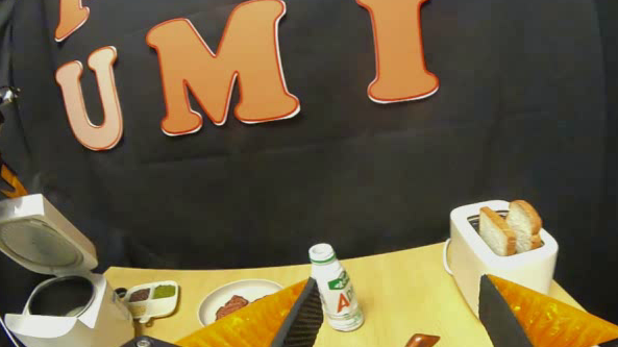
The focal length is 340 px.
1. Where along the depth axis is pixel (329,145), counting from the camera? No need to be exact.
0.76 m
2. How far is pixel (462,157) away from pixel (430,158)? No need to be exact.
0.08 m
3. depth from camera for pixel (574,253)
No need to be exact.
0.75 m
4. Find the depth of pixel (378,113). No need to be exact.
0.72 m
